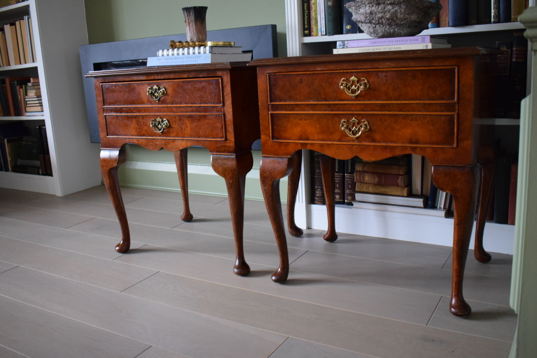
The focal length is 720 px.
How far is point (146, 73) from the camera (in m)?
2.102
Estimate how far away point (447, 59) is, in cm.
174.1
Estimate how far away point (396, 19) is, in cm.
186.8
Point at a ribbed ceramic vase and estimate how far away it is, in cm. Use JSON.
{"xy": [195, 23], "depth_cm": 213.6}
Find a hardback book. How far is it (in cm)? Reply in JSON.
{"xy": [389, 48], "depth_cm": 186.9}
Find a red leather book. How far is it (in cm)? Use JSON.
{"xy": [382, 178], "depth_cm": 234.5}
